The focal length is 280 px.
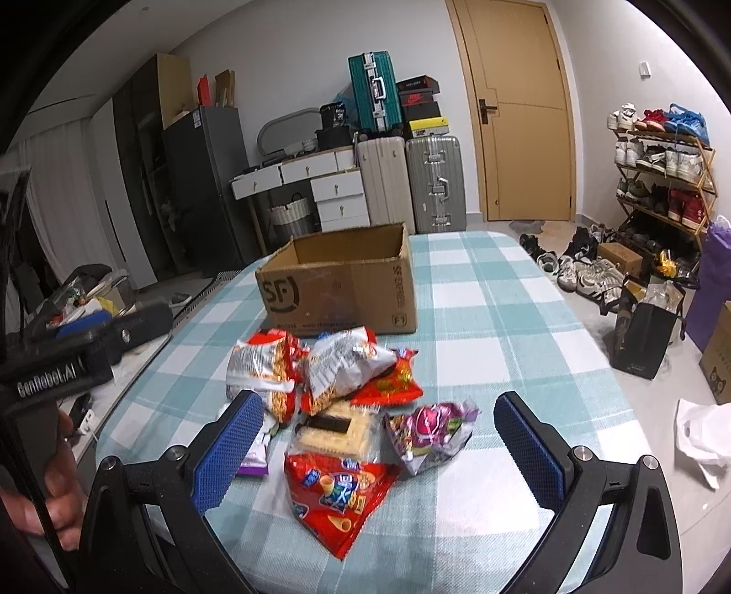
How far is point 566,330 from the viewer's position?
30.5cm

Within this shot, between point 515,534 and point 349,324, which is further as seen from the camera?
point 349,324

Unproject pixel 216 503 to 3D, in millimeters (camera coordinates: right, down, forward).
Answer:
(-49, 57, 61)

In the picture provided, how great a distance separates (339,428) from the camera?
23.2 centimetres

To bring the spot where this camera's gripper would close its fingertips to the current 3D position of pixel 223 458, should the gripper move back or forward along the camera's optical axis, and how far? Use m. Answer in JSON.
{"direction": "back", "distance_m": 0.058}

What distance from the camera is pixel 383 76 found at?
4.300 feet

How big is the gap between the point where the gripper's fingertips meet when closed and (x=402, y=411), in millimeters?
142

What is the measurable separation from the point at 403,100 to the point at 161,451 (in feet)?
6.929

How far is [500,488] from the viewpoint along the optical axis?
173 mm

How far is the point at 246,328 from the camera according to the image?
444mm

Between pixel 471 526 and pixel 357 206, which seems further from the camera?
pixel 357 206

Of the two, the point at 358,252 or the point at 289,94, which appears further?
the point at 289,94

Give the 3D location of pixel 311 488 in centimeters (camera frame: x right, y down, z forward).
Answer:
(-4.3, 11.0, 15.2)

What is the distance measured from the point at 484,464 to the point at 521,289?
0.990ft

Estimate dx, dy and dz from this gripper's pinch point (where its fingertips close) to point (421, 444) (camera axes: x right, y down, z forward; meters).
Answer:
(0.029, 0.051, 0.048)

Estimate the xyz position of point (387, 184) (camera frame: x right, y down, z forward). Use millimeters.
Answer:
(59, -865, 1692)

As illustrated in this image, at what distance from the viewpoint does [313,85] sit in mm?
1653

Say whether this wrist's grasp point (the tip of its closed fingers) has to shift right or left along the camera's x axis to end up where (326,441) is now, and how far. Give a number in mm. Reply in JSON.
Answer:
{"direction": "left", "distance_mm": 46}

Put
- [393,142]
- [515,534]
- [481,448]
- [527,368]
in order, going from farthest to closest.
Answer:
[393,142]
[527,368]
[481,448]
[515,534]

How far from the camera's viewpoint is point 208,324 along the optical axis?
0.481 metres

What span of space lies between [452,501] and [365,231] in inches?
15.56

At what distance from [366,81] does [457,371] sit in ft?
6.226

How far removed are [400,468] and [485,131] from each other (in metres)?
2.431

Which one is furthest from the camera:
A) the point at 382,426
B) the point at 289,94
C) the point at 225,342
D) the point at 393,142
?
the point at 289,94

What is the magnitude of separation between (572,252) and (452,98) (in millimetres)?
1501

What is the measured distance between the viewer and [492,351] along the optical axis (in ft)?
1.001

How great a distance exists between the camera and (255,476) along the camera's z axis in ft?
0.696
